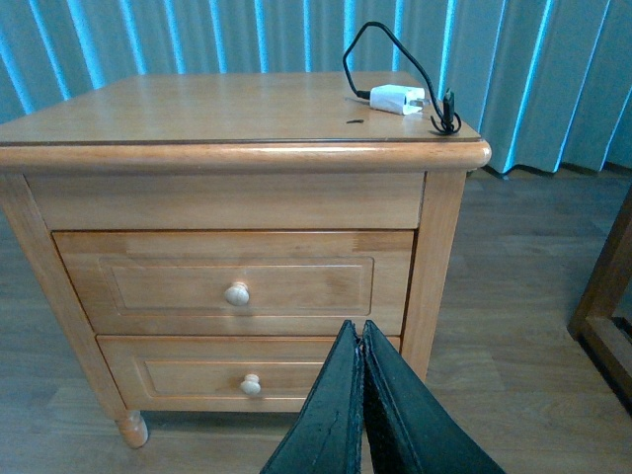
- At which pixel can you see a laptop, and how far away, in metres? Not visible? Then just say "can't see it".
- can't see it
- At what distance from the camera does the spot at pixel column 245, row 221 appear? Reply in plain English.
- The spot at pixel column 245, row 221 is at a depth of 0.388 m.
- For this image, determine the depth of the round knob located at column 238, row 292. Reply in plain English. Not visible? Then just say "can't see it".
- The range from the camera to the round knob located at column 238, row 292 is 0.416 m.
